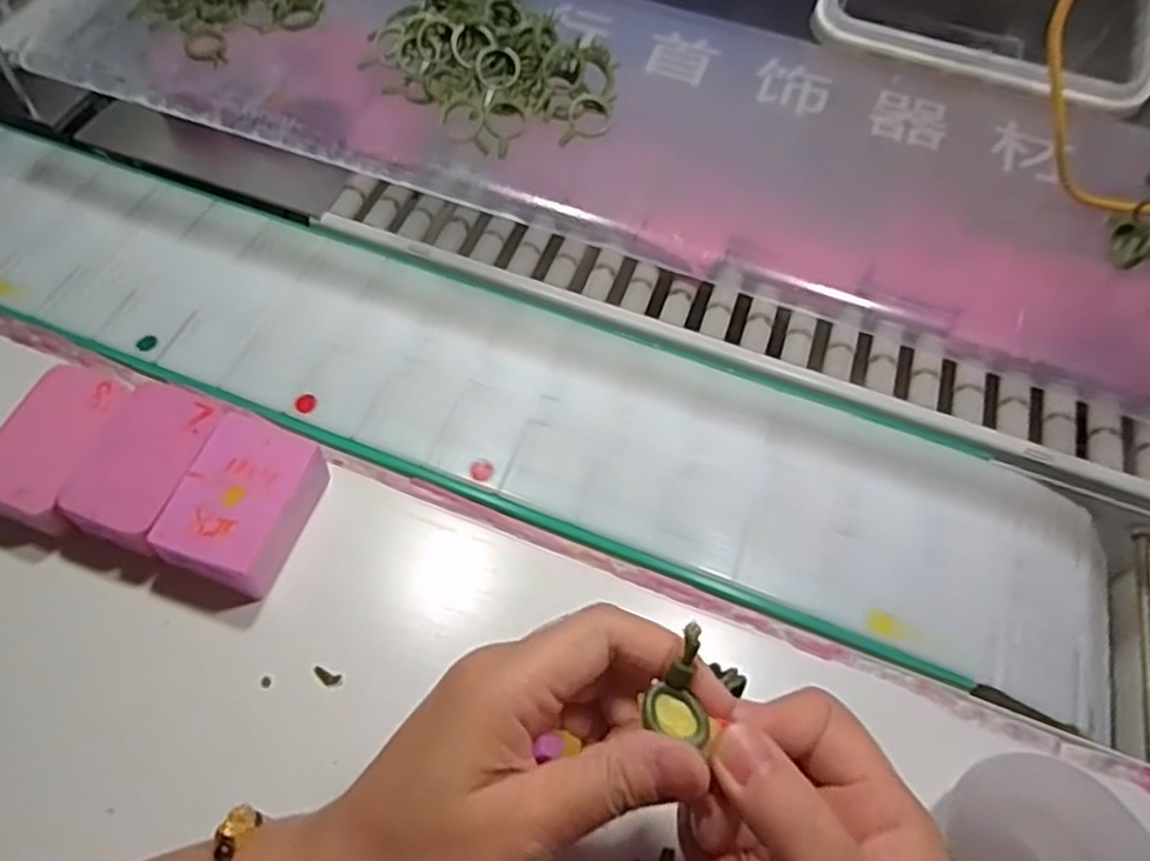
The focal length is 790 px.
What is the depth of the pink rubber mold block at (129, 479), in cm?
35.9
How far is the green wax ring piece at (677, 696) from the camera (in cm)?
23.2
